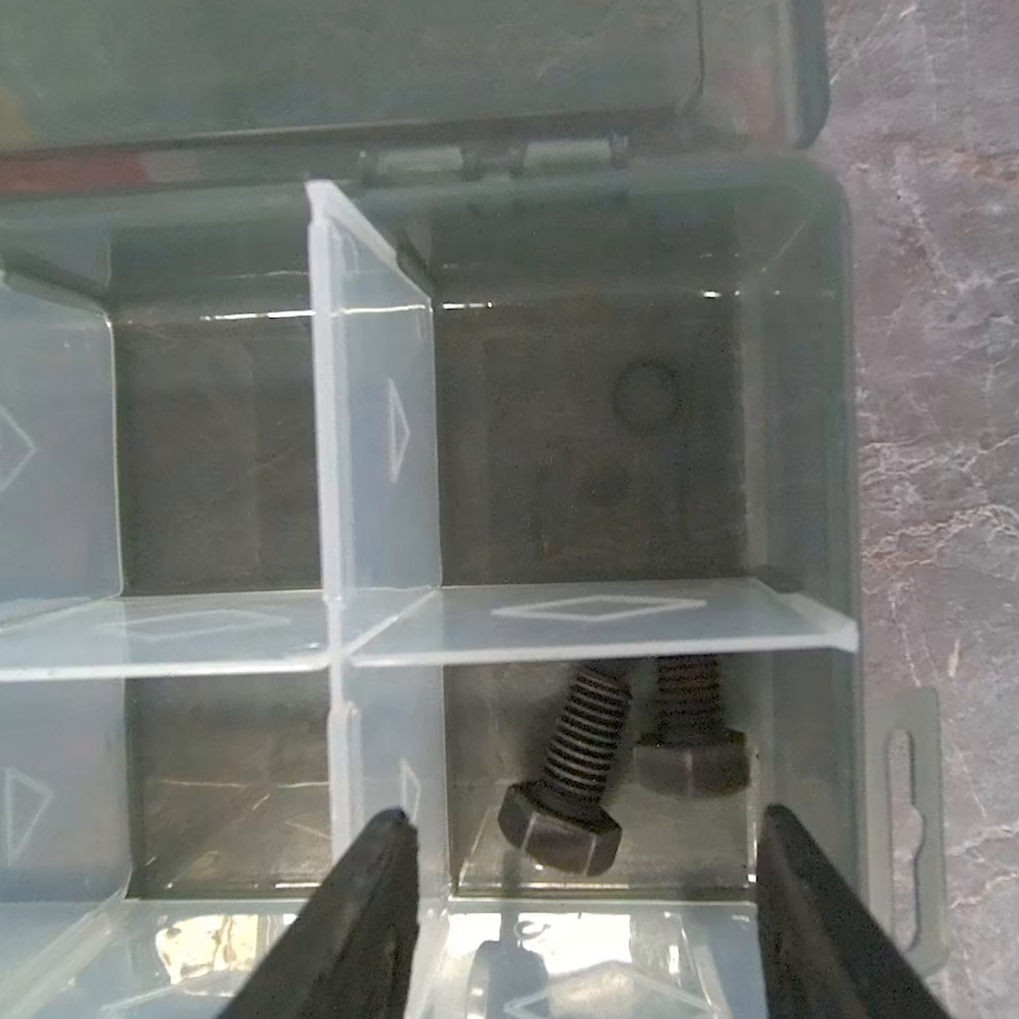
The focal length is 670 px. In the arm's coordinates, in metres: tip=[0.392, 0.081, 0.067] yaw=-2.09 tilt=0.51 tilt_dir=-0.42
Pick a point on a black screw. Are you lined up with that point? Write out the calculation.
Black screw: pixel (552, 819)
Where the gripper would land: (590, 757)
Error right in the image ~ -0.007 m
Error up in the image ~ -0.010 m
Image right, in the arm's axes = (cos(yaw), sin(yaw)) = (cos(-2.09), sin(-2.09)) = (-0.496, -0.868)
Image up, in the arm's axes = (-sin(yaw), cos(yaw)) = (0.868, -0.496)
Move = error right * image right + error up * image up = -0.007 * (-0.496, -0.868) + (-0.010) * (0.868, -0.496) = (-0.005, 0.011) m
Goal = tip + move = (0.392, 0.081) + (-0.005, 0.011) = (0.387, 0.092) m
Distance to move = sqrt((-0.005)**2 + 0.011**2) = 0.012 m
Lined up (within 0.02 m)? 0.012 < 0.02, so yes
